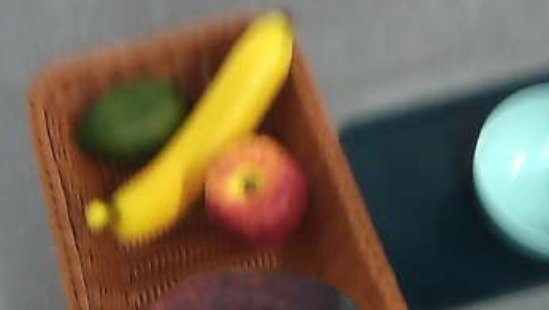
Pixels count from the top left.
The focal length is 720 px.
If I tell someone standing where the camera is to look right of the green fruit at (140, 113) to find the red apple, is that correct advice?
yes
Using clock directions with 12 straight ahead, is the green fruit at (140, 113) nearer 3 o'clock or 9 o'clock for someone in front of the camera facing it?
3 o'clock
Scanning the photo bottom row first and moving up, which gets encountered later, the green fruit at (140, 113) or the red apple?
the green fruit
